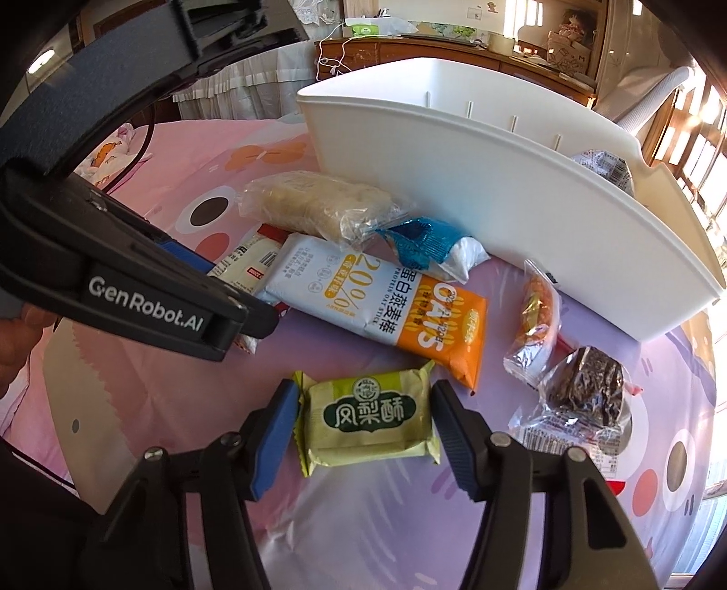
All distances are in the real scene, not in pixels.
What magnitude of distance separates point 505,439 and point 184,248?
0.587 feet

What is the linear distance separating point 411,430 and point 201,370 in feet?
0.402

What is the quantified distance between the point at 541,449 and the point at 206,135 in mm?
1037

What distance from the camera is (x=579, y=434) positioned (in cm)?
10.7

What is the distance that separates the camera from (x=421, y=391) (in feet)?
0.369

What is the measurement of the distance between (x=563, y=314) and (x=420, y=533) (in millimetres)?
152

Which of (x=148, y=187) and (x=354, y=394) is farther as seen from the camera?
(x=148, y=187)

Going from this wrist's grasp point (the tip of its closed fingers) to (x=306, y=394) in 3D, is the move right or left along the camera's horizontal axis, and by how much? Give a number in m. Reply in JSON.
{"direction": "left", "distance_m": 0.027}

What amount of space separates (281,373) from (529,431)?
13.3 centimetres

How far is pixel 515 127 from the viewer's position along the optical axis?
252 mm

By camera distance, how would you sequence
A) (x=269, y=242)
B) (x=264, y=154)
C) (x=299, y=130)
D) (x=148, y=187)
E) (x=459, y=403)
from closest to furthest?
1. (x=459, y=403)
2. (x=269, y=242)
3. (x=264, y=154)
4. (x=299, y=130)
5. (x=148, y=187)

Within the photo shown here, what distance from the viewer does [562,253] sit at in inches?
5.04

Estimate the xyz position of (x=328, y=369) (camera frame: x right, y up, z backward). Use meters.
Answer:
(-0.019, -0.029, -0.139)

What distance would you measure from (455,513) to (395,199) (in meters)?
0.179

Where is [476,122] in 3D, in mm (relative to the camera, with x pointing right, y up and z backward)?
(53, 90, -100)

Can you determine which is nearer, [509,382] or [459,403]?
[459,403]

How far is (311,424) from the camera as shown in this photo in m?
0.110

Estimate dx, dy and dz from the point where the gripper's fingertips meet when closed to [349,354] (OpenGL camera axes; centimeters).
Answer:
(-0.9, 1.5, -1.4)

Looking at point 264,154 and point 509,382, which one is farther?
point 264,154

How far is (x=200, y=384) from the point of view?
0.452 ft

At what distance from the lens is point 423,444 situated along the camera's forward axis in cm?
10.4

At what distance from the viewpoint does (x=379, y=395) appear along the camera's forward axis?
0.371 ft

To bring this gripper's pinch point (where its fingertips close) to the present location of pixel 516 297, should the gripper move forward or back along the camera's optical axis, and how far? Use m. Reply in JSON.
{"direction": "forward", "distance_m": 0.025}

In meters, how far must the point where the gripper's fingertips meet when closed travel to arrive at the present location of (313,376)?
0.029

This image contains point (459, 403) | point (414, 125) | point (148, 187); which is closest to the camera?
point (459, 403)

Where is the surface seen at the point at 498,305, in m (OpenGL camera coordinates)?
(0.080, 0.004, -0.152)

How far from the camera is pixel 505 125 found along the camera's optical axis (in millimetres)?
256
